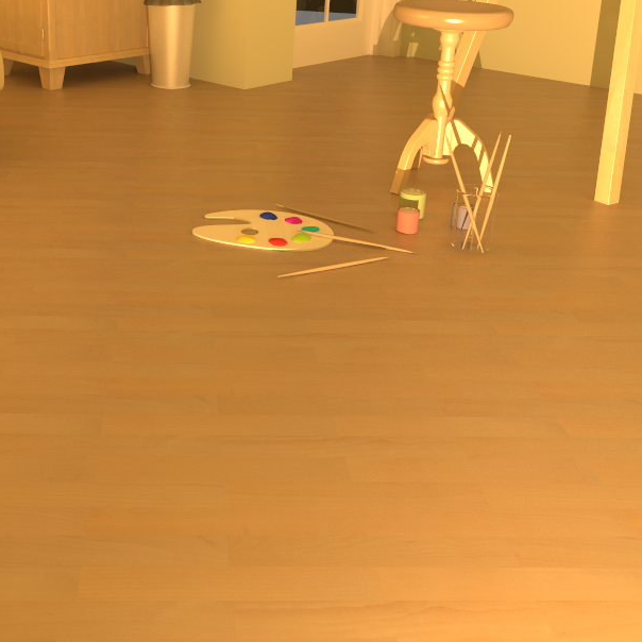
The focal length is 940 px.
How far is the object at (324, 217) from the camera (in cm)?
262.5
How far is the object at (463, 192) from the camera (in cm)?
242.7
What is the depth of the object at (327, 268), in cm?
229.0
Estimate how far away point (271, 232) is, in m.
2.524
